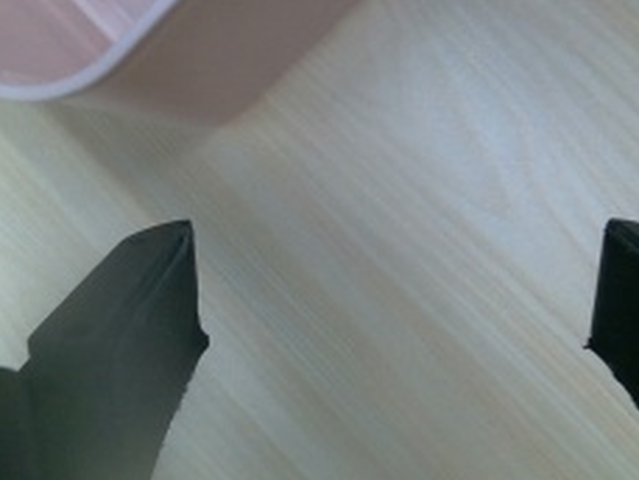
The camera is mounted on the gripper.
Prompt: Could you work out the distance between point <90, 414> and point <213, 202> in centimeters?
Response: 18.1 centimeters or so.

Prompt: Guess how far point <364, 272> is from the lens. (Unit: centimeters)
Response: The depth is 24.4 centimeters.

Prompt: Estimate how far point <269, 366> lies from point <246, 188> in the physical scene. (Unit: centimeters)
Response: Somewhere around 7.3 centimeters.

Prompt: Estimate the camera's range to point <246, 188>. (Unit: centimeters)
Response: The depth is 24.3 centimeters.

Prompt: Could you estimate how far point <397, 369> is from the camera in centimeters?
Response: Around 24.7 centimeters.

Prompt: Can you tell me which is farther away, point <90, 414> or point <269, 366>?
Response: Point <269, 366>.

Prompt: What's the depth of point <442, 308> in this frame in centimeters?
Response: About 24.3 centimeters from the camera.

